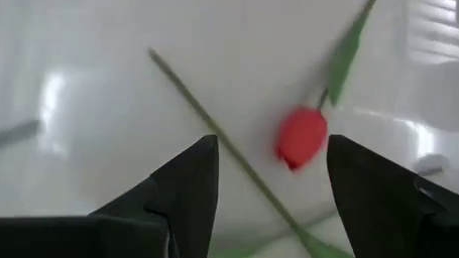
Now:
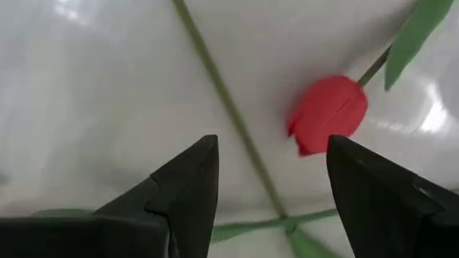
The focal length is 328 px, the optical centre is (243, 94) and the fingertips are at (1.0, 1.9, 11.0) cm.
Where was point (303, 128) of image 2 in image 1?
[287, 149]
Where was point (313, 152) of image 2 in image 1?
[299, 163]
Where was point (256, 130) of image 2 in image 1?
[254, 161]
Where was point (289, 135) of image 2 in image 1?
[279, 158]
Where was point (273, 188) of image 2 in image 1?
[280, 205]
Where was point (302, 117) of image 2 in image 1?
[284, 141]
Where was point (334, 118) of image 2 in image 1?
[306, 134]
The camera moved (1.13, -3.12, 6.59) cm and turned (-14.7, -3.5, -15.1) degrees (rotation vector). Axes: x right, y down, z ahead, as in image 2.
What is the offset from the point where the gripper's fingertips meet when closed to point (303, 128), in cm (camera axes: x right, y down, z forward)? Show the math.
In image 1: (287, 149)
Lens distortion: small
Without the rotation = (287, 149) rotated by (14.7, 3.5, 15.1) degrees = (302, 77)
Shift in y = 77 − 128 = -51 px
Pixels from centre = 77 − 94 = -17 px
Depth = (focal length × move down − pixels from centre × move ahead) / shift = (328 × (-3.12) − (-17) × 6.59) / (-51) = (-1023.36 − (-112.03)) / (-51) = -911.33 / (-51) = 17.9 cm
Right of the camera = (x − centre x) × depth / focal length = (303 − 243) × 17.9 / 328 = 3.3 cm
Down from the camera = (y − centre y) × depth / focal length = (128 − 94) × 17.9 / 328 = 1.9 cm
From the fingertips = (right, down, depth) − fingertips = (3.3, 1.9, 17.9) − (1.0, 1.9, 11.0) = (2.3, 0.0, 6.9) cm
Is that point where the fingertips would close? no
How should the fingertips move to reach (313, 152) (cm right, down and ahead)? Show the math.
In image 1: (299, 163)
Lens distortion: small
Without the rotation = (299, 163) rotated by (14.7, 3.5, 15.1) degrees = (309, 94)
Shift in y = 94 − 152 = -58 px
Pixels from centre = 94 − 94 = 0 px
Depth = (focal length × move down − pixels from centre × move ahead) / shift = (328 × (-3.12) − 0 × 6.59) / (-58) = (-1023.36 − 0) / (-58) = -1023.36 / (-58) = 17.6 cm
Right of the camera = (x − centre x) × depth / focal length = (313 − 243) × 17.6 / 328 = 3.8 cm
Down from the camera = (y − centre y) × depth / focal length = (152 − 94) × 17.6 / 328 = 3.1 cm
From the fingertips = (right, down, depth) − fingertips = (3.8, 3.1, 17.6) − (1.0, 1.9, 11.0) = (2.8, 1.2, 6.6) cm
Is that point where the fingertips would close? no
